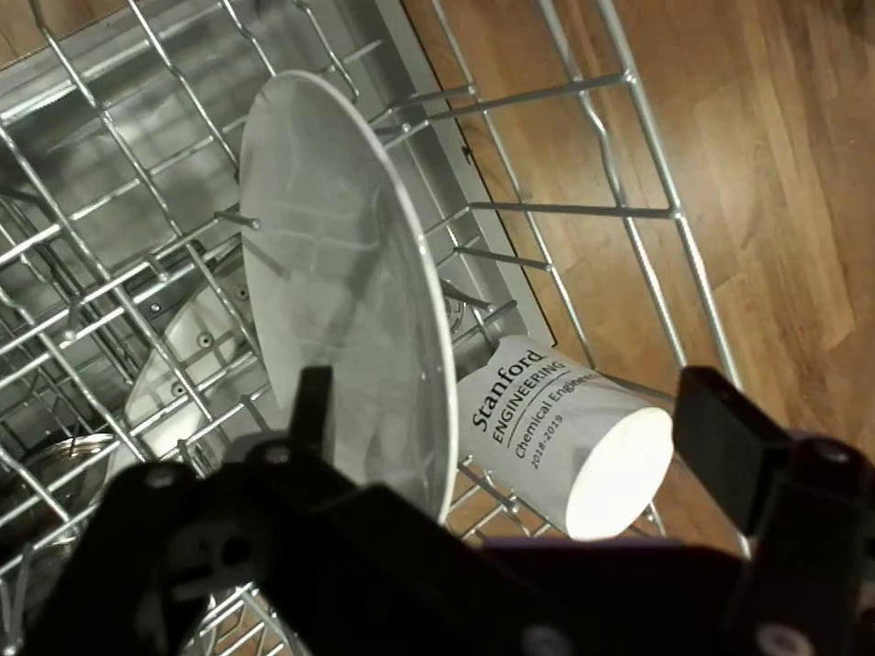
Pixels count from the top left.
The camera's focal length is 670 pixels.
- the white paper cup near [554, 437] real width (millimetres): 77
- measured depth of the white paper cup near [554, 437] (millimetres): 330
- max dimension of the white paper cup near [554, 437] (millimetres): 113
